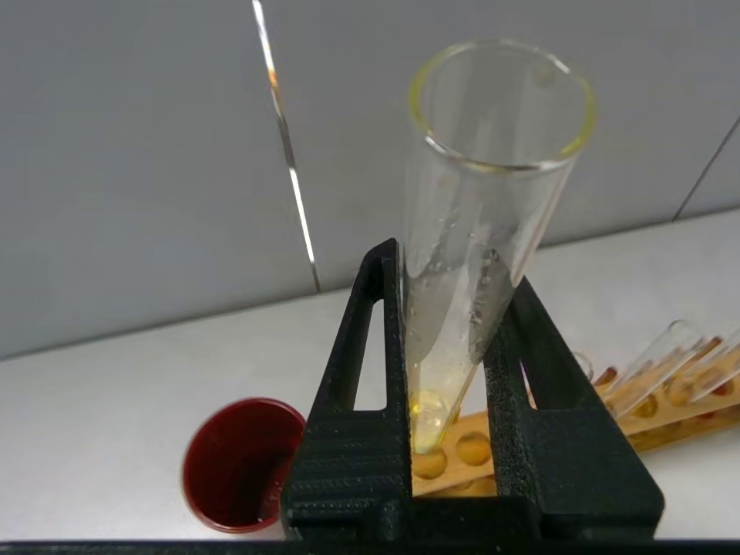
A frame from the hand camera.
the spot at pixel x=69, y=422 to the spot at pixel x=173, y=534 straight line (inches): 5.6
the spot at pixel x=1, y=211 camera distance (inches): 14.0
the spot at pixel x=649, y=512 depth (from camera) (inches): 2.5
range to the spot at pixel x=69, y=422 (inches): 17.1
d_depth(the spot at pixel x=657, y=175, the spot at pixel x=613, y=507) (inches): 15.7
the spot at pixel x=199, y=42 range from camera (inches): 11.8
dist the spot at pixel x=649, y=512 to the spot at pixel x=199, y=42 (inches): 12.8
